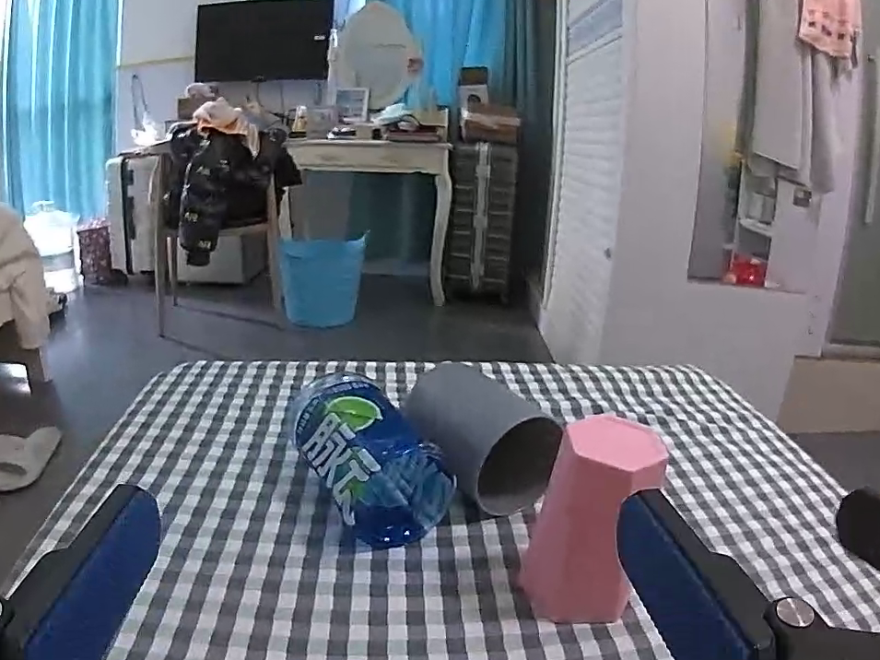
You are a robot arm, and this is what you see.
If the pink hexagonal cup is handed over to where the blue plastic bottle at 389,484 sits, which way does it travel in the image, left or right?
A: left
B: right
A
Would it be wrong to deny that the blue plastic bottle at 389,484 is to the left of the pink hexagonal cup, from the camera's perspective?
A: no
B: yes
B
